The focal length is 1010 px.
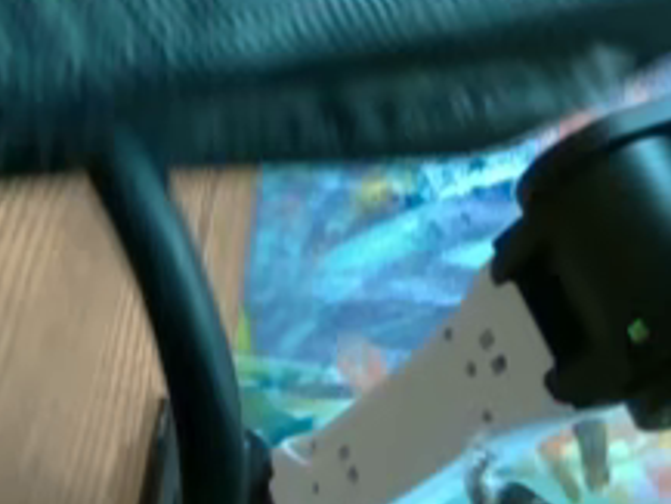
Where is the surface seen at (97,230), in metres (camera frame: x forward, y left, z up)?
(0.751, 0.182, 0.017)

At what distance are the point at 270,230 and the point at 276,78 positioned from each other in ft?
3.55

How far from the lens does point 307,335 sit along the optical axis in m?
1.22

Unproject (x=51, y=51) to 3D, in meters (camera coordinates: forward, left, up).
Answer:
(0.051, 0.015, 0.011)

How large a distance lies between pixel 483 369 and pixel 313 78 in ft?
1.04

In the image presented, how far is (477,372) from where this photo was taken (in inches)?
14.43

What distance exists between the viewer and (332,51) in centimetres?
5.5

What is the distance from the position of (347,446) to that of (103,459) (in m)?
0.27

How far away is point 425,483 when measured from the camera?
393 mm

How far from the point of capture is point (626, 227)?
326 mm

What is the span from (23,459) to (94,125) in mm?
576

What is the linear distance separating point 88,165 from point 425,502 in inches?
14.33

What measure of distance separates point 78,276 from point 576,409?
453mm

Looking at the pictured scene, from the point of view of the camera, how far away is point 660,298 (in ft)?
1.05

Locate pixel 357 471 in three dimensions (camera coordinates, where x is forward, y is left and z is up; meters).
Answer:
(0.418, -0.007, -0.088)

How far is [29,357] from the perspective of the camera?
63.3cm

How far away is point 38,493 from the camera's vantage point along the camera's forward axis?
587 mm

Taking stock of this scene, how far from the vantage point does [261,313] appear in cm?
120.1
